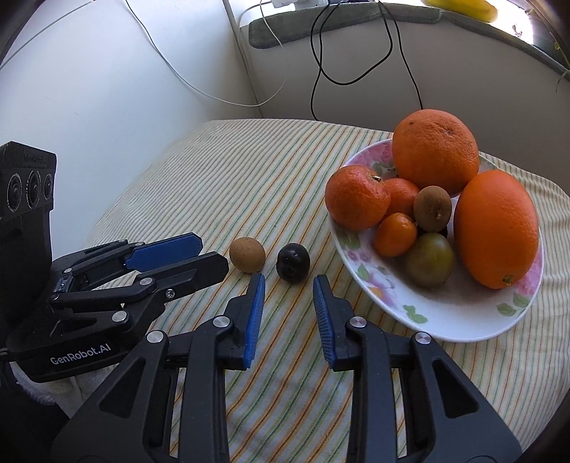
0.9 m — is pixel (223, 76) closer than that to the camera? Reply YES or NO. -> YES
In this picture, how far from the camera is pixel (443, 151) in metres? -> around 0.109 m
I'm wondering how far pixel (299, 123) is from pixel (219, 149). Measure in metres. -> around 0.123 m
